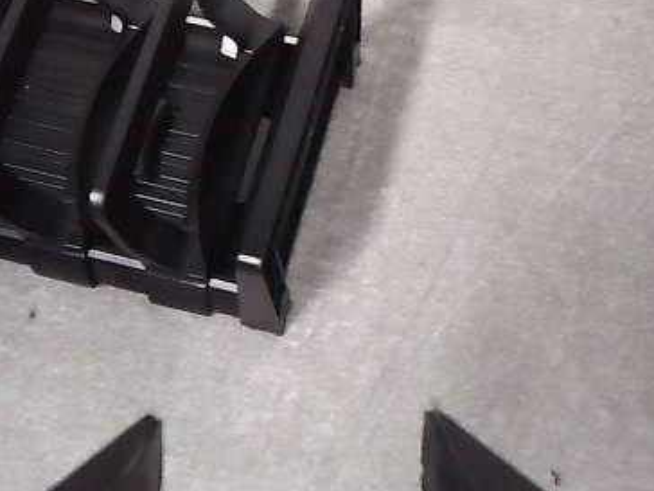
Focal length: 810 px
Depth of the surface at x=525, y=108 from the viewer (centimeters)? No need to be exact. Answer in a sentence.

The surface at x=525, y=108 has a depth from the camera of 32cm.

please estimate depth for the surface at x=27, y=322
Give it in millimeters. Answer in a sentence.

The camera sees the surface at x=27, y=322 at a depth of 299mm.

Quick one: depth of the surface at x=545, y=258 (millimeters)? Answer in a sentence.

The surface at x=545, y=258 has a depth from the camera of 305mm.

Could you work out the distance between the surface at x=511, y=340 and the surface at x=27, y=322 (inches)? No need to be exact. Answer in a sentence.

The distance separating the surface at x=511, y=340 and the surface at x=27, y=322 is roughly 7in.

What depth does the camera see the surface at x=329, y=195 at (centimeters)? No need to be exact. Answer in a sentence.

The estimated depth of the surface at x=329, y=195 from the camera is 31cm.

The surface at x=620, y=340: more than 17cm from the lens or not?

Yep.

